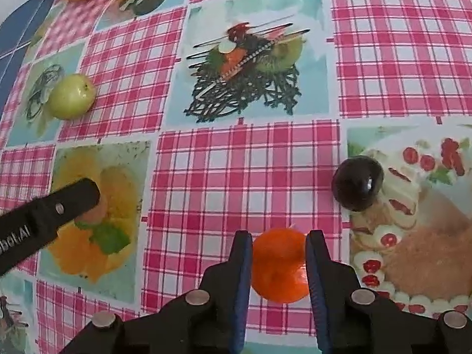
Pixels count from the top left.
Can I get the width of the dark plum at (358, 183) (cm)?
Roughly 2.4 cm
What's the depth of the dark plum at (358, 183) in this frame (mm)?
Roughly 140 mm
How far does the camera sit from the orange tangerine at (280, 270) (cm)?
Roughly 11.9 cm
